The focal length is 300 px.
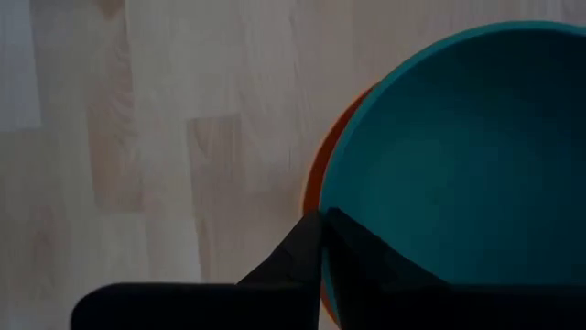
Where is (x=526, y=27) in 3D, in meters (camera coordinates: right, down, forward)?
(0.085, -0.051, 0.109)

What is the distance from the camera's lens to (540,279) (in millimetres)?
133

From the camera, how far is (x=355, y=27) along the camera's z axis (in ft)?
0.673

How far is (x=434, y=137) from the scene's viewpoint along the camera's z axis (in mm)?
130

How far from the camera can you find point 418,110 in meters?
0.125

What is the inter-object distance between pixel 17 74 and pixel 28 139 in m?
0.055

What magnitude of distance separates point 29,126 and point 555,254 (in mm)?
363

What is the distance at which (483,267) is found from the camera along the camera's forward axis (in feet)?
0.446

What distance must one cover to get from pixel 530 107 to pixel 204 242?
21.3 centimetres

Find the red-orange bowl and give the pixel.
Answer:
[311,183]

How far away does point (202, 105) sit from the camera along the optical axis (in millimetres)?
224

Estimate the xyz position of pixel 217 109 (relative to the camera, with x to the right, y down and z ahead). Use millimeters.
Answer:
(-57, -42, 222)

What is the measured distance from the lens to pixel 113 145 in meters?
0.236

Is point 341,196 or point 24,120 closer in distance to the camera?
point 341,196

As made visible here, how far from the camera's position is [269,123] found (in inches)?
8.53

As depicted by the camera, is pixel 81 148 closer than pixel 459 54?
No

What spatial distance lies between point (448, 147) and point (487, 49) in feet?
0.134
